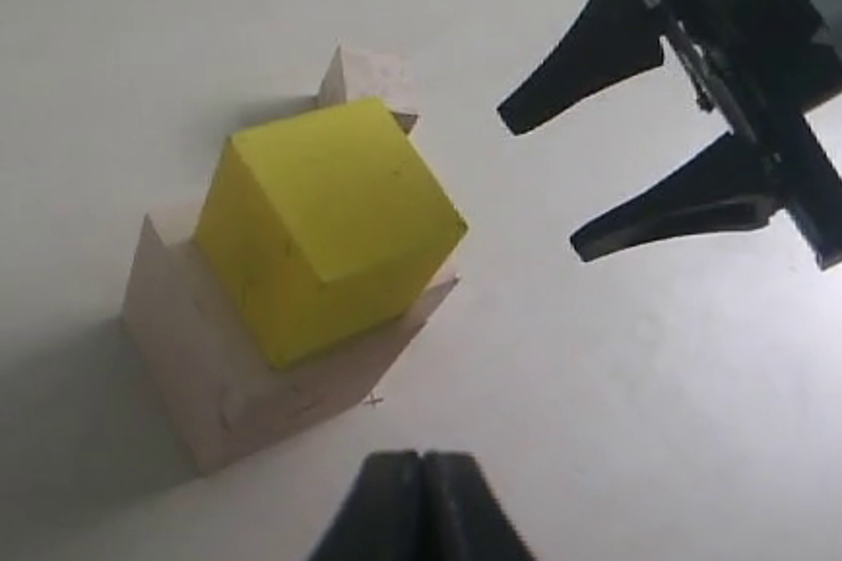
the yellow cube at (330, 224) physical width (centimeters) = 7.9
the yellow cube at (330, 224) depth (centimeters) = 29.0
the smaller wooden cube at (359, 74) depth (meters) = 0.463
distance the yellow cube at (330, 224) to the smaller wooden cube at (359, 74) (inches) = 7.5
